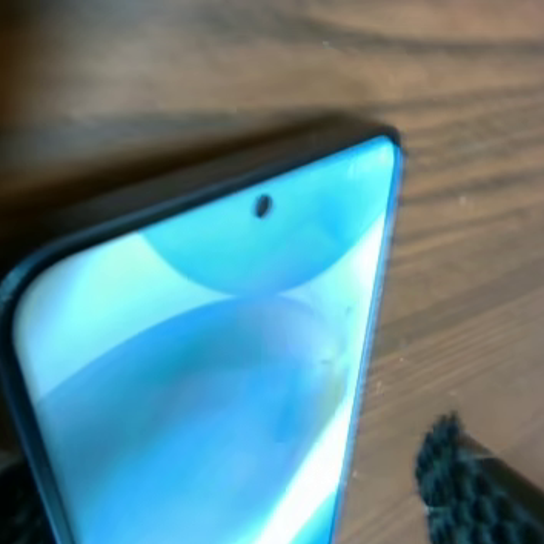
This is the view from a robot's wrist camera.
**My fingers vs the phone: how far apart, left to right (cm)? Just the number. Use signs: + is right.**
-0.7

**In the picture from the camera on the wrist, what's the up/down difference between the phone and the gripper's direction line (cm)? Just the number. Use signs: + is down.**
-3.4

